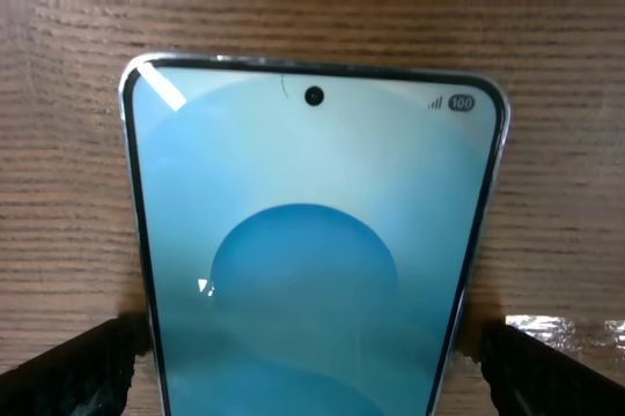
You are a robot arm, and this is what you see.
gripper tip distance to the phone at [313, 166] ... 47mm
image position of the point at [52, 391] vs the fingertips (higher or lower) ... lower
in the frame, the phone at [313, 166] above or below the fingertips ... above
